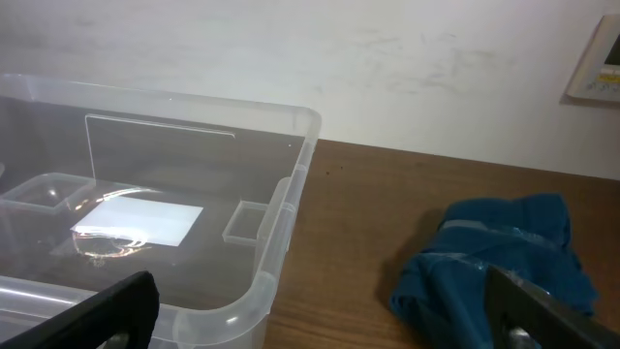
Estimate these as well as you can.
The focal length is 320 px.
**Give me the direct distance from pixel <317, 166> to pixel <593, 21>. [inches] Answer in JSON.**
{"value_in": 18.4}

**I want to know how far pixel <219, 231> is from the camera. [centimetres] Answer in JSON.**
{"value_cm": 36.2}

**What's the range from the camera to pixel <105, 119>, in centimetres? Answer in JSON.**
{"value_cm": 38.8}

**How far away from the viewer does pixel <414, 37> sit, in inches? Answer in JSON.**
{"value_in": 20.4}

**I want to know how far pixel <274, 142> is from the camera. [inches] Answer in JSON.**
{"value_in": 14.9}

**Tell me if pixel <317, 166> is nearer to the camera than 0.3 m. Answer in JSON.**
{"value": false}

